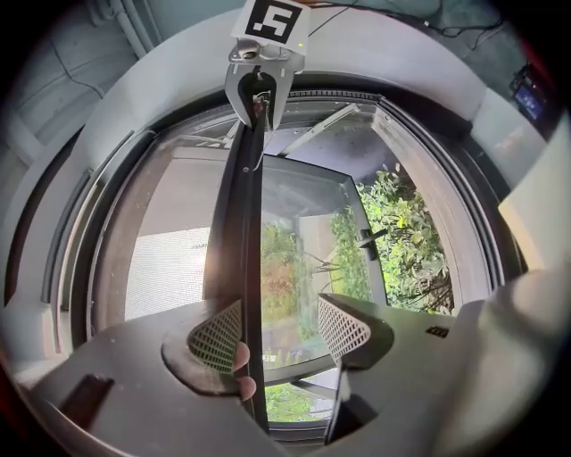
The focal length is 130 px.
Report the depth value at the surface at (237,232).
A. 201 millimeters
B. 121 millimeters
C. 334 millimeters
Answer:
B
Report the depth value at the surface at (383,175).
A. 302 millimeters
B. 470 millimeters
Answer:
B
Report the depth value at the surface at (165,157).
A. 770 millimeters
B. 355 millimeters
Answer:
B
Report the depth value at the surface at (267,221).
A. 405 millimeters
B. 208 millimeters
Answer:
A
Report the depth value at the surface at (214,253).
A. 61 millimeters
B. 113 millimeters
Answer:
B
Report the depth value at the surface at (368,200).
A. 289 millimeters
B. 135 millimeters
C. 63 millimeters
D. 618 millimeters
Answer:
D
